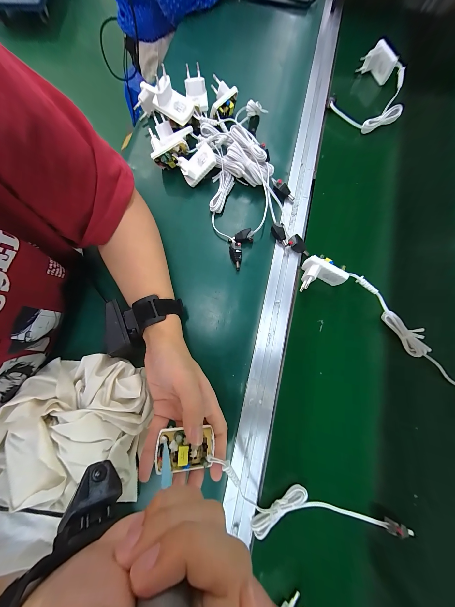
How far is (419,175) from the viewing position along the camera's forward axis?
51.9 cm

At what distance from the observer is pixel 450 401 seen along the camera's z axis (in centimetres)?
51.9

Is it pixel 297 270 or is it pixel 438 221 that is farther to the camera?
pixel 438 221

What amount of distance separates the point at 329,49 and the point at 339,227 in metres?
0.411

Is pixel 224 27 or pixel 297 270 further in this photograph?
pixel 224 27

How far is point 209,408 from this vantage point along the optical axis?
0.725 ft

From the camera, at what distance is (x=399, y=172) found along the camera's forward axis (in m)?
0.519

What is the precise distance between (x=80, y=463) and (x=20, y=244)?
22.5 centimetres

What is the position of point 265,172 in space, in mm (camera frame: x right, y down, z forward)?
(59, -206, 320)

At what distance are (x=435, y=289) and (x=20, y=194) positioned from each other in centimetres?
110.7

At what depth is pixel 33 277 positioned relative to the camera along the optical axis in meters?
0.223

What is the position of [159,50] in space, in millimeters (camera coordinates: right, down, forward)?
(-228, -853, 683)

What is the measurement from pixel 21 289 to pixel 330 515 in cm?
99.7

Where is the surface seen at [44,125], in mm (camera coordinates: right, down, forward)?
(-157, -152, 173)

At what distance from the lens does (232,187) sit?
35.3 cm

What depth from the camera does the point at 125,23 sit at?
2.108 ft

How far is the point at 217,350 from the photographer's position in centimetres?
30.7

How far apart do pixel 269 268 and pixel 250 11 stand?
0.626m

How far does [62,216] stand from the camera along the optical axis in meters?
0.208

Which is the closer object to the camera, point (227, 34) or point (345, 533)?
point (227, 34)

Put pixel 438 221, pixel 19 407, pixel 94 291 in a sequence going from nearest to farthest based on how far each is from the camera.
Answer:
pixel 19 407 < pixel 94 291 < pixel 438 221

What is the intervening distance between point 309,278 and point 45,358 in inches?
14.78

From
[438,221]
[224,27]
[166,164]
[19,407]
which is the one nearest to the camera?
[19,407]
